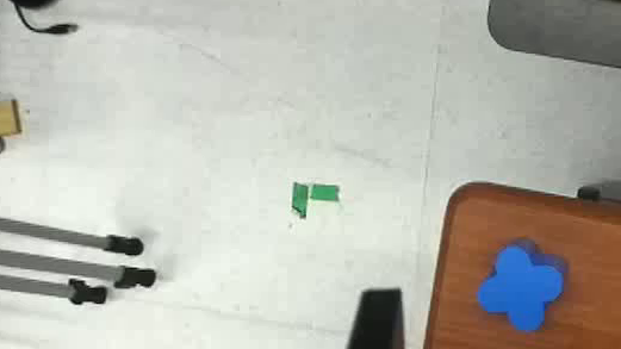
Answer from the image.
Q: Depth estimate for point <188, 312>, please. Roughly is fine. Use a full sentence.
A: From the viewpoint of this photo, point <188, 312> is 1.4m away.
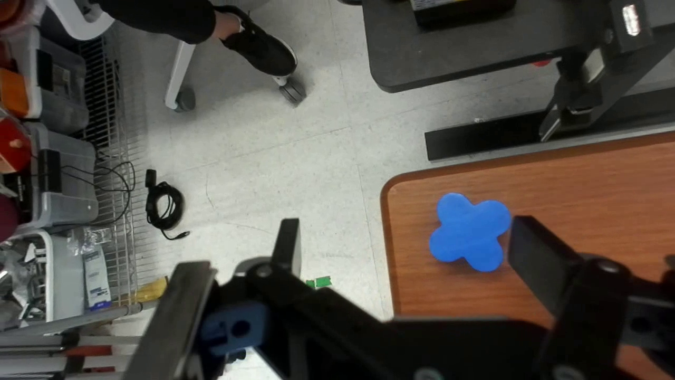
Q: Depth estimate for the blue block @ <469, 230>, please. Roughly is fine. Use a full sentence.
A: From the viewpoint of this photo, the blue block @ <469, 230> is 0.2m away.
